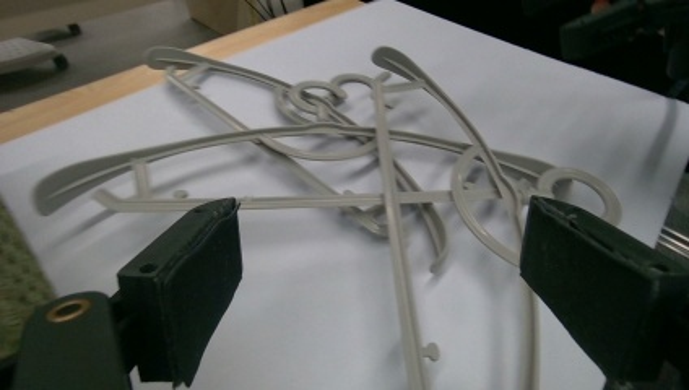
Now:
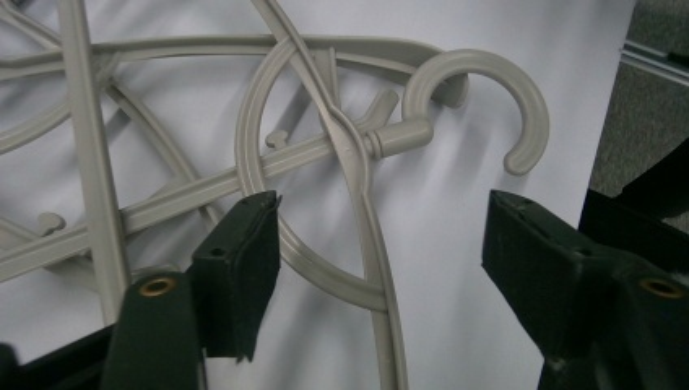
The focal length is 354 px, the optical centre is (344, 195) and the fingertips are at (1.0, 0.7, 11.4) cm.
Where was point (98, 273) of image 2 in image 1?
[388, 216]
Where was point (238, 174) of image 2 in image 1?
[452, 194]
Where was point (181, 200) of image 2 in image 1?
[419, 197]
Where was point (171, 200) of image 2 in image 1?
[415, 195]
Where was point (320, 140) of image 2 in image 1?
[491, 192]
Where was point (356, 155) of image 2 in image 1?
[513, 200]
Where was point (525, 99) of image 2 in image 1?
[607, 198]
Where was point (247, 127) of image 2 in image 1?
[456, 176]
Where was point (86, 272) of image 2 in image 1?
[360, 217]
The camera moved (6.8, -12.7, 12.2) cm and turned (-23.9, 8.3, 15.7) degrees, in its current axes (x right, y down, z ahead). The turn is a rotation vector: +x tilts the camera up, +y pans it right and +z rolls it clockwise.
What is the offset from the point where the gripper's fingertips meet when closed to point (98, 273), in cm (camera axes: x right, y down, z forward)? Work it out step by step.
Same point in image 1: (388, 216)
Lens distortion: small
Without the rotation = (388, 216) rotated by (23.9, -8.3, -15.7) degrees = (321, 58)
Parallax in x = 321 − 98 = 223 px
Pixels from centre = 321 − 344 = -23 px
Depth = (focal length × move right − pixels from centre × move ahead) ÷ parallax = (354 × 6.8 − (-23) × 12.2) ÷ 223 = (2407.2 − (-280.6)) ÷ 223 = 2687.8 ÷ 223 = 12.1 cm
Right of the camera = (x − centre x) × depth ÷ focal length = (98 − 344) × 12.1 ÷ 354 = -8.4 cm
Down from the camera = (y − centre y) × depth ÷ focal length = (273 − 195) × 12.1 ÷ 354 = 2.7 cm
Offset = (right, down, depth) − fingertips = (-8.4, 2.7, 12.1) − (1.0, 0.7, 11.4) = (-9.4, 2.0, 0.7) cm
Between the fingers? no
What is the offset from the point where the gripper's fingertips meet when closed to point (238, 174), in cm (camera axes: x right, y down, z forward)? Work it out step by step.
Same point in image 1: (452, 194)
Lens distortion: small
Without the rotation = (452, 194) rotated by (23.9, -8.3, -15.7) degrees = (381, 16)
Parallax in y = 16 − 174 = -158 px
Pixels from centre = 16 − 195 = -179 px
Depth = (focal length × move down − pixels from centre × move ahead) ÷ parallax = (354 × (-12.7) − (-179) × 12.2) ÷ (-158) = (-4495.8 − (-2183.8)) ÷ (-158) = -2312 ÷ (-158) = 14.6 cm
Right of the camera = (x − centre x) × depth ÷ focal length = (238 − 344) × 14.6 ÷ 354 = -4.4 cm
Down from the camera = (y − centre y) × depth ÷ focal length = (174 − 195) × 14.6 ÷ 354 = -0.9 cm
Offset = (right, down, depth) − fingertips = (-4.4, -0.9, 14.6) − (1.0, 0.7, 11.4) = (-5.4, -1.6, 3.2) cm
Between the fingers? no
